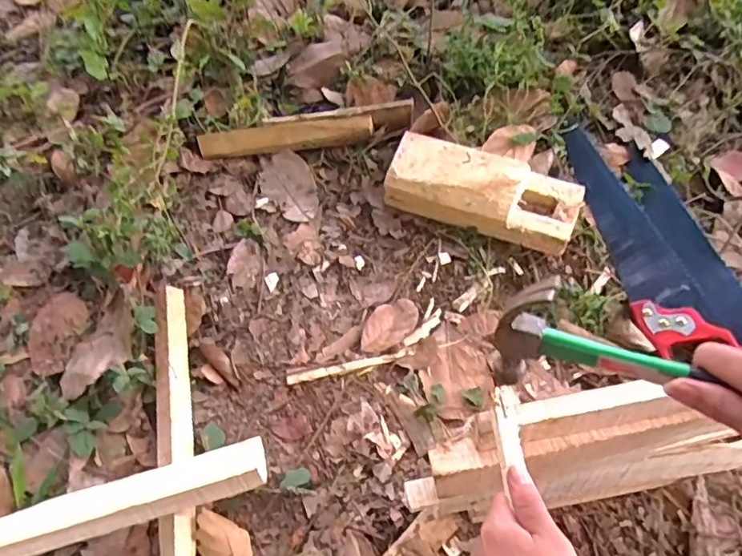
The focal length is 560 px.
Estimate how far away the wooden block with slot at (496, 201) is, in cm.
79.5
